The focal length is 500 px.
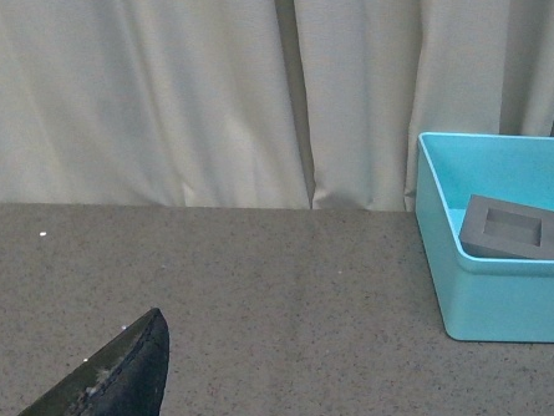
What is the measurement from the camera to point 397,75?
1.818 feet

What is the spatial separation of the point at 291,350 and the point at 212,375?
0.072 metres

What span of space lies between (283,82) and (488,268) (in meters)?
0.300

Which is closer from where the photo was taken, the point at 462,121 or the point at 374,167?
the point at 462,121

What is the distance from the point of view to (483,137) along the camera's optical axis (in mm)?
572

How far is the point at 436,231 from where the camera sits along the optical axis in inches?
18.99

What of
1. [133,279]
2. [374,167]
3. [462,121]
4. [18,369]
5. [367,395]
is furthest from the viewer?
[374,167]

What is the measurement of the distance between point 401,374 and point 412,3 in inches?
14.65

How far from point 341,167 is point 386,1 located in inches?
7.27

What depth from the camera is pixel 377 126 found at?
0.584 meters

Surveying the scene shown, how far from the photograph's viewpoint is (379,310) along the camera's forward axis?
476 millimetres

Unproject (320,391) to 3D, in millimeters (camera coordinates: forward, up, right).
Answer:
(398, -150, 36)

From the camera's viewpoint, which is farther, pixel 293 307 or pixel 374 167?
pixel 374 167

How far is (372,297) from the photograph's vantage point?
1.615 feet

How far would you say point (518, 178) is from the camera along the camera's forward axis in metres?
0.594

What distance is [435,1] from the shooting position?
0.481 meters

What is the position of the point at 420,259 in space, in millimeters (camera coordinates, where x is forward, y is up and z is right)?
(541, -58, 160)

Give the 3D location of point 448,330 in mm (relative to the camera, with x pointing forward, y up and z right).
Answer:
(439, -112, 157)

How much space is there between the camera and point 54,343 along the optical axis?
45.8 centimetres

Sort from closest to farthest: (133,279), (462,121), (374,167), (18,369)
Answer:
(18,369) < (133,279) < (462,121) < (374,167)

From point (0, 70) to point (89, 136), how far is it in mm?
111

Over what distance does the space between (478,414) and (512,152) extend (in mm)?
334

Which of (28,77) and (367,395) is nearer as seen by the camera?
(367,395)
